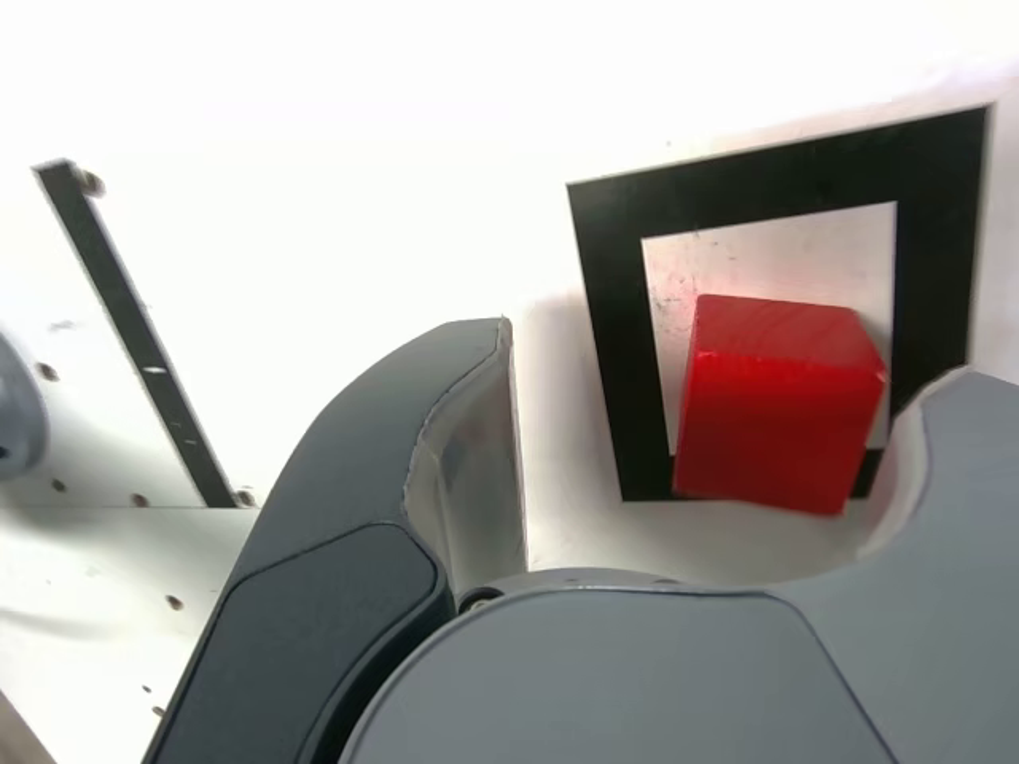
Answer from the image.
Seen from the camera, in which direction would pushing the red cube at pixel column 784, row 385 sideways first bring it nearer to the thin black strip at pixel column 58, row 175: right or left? left
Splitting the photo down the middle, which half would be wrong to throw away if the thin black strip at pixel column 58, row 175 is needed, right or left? left
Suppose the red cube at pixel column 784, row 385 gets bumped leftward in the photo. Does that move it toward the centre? yes
